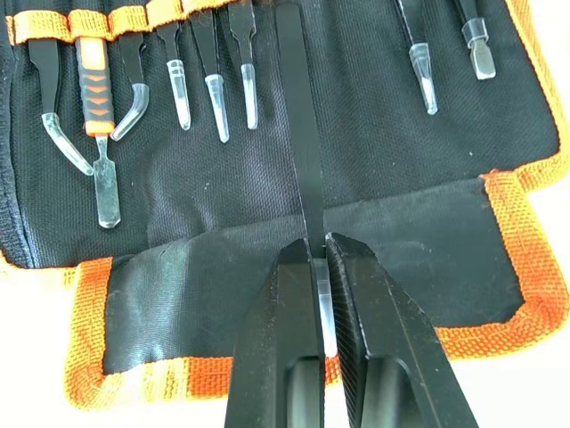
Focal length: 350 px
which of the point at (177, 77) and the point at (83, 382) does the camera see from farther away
The point at (177, 77)

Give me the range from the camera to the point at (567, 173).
11.5cm

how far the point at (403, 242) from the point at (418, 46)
7.3cm

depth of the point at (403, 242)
11.4cm

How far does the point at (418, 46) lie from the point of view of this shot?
12.7cm

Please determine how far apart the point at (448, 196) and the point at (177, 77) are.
10.9cm

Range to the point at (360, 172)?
12.3cm

